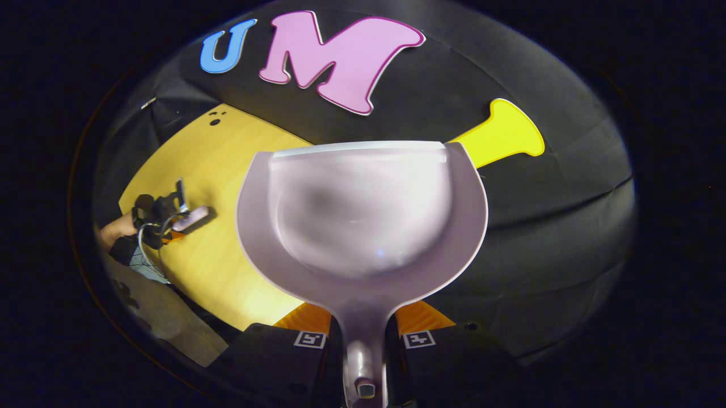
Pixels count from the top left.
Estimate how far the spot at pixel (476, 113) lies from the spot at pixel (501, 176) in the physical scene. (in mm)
The estimated distance from the spot at pixel (476, 113) to the spot at pixel (501, 176) is 209 millimetres.
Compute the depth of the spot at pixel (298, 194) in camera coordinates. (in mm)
The estimated depth of the spot at pixel (298, 194) from the camera is 165 millimetres.
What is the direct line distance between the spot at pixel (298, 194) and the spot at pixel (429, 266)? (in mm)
Measured in 3D, the distance from the spot at pixel (298, 194) to the spot at pixel (429, 266) is 139 millimetres.
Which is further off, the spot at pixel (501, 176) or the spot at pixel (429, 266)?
Comparing the spot at pixel (429, 266) and the spot at pixel (501, 176), the more distant object is the spot at pixel (501, 176).
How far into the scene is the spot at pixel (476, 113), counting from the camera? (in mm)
The spot at pixel (476, 113) has a depth from the camera of 260 millimetres.
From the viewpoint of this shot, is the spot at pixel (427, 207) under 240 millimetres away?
Yes.
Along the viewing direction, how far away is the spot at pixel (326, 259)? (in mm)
From the viewpoint of this photo, the spot at pixel (326, 259) is 152 millimetres away.
